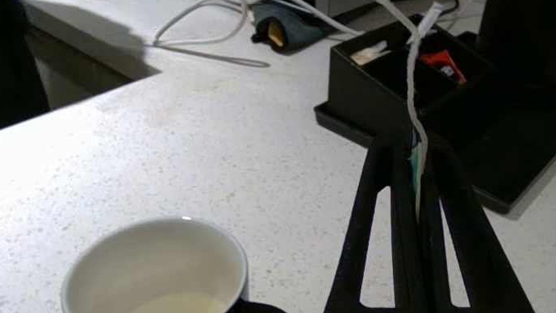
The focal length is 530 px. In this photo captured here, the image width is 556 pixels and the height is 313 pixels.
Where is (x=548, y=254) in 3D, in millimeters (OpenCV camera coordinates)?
(226, 82, 411)

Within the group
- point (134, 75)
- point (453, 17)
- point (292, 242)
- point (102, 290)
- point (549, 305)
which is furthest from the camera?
point (453, 17)

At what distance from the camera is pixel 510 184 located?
18.68 inches

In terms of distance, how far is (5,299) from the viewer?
1.296 feet

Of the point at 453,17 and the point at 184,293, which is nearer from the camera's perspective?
the point at 184,293

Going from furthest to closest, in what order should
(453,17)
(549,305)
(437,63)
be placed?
(453,17), (437,63), (549,305)

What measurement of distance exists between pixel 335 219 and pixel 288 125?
0.519 ft

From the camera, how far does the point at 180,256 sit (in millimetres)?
323

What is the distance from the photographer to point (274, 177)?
50.7cm

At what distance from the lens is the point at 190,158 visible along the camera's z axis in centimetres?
53.2

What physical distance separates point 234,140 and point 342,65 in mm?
135

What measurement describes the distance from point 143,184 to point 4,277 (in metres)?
0.132

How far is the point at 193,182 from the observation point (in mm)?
500

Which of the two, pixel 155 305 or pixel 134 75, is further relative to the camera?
pixel 134 75

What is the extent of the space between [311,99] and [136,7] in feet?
1.287

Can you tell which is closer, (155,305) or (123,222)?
(155,305)

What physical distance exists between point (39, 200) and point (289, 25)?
395 millimetres

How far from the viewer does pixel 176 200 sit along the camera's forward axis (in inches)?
18.92

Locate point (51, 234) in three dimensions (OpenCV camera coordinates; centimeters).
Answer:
(-17.5, 6.1, 44.8)

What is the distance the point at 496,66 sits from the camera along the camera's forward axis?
563 millimetres

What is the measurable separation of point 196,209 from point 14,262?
137 mm

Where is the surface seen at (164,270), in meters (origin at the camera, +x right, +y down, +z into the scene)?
(-0.066, 0.068, 0.326)

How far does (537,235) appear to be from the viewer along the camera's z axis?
43.0 cm
